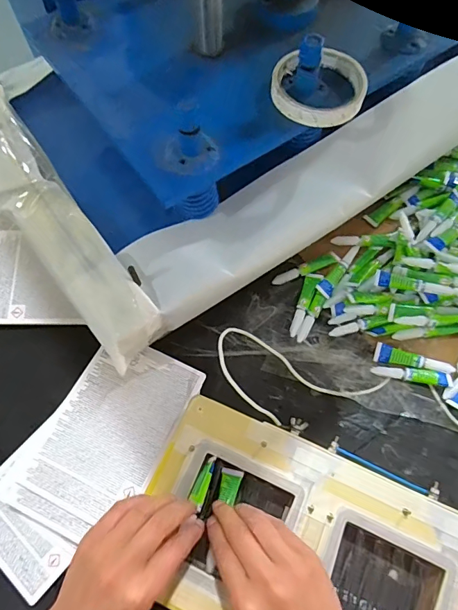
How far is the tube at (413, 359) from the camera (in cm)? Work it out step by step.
Edges: (374, 352), (454, 372)
Actual span ≈ 8.8 cm
Apparent span = √((454 − 374)² + (372 − 352)²) = 82 px
Focal length ≈ 430 px
Depth = focal length × actual span / apparent span = 430 × 8.8 / 82 = 46.1 cm
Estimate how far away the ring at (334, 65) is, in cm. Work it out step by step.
Edges: (270, 87), (368, 87)
Actual span ≈ 9.5 cm
Apparent span = 368 − 270 = 98 px
Depth = focal length × actual span / apparent span = 430 × 9.5 / 98 = 41.7 cm
